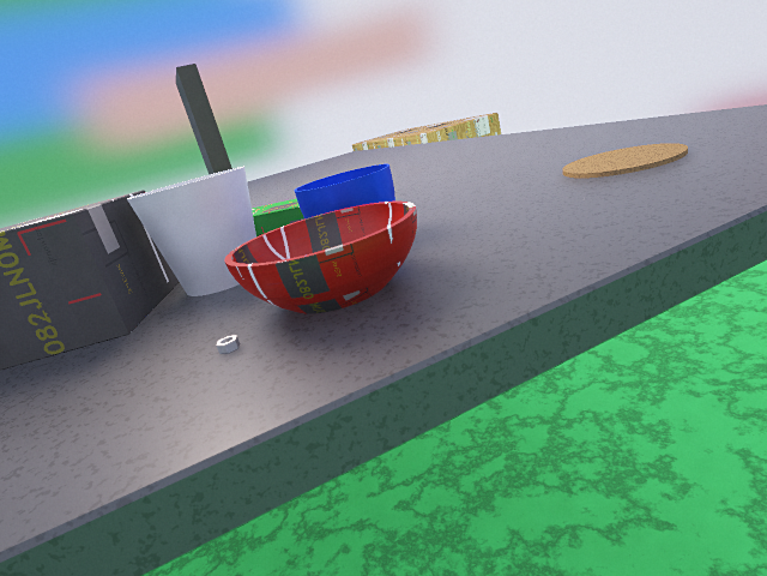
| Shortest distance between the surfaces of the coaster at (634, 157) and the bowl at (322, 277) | 7.5 inches |
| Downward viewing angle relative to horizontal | 19 deg |
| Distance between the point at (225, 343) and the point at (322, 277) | 2.3 inches |
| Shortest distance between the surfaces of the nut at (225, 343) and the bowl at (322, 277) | 0.9 inches |
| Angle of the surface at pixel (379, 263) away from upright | 28 deg |
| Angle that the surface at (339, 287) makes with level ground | 53 deg |
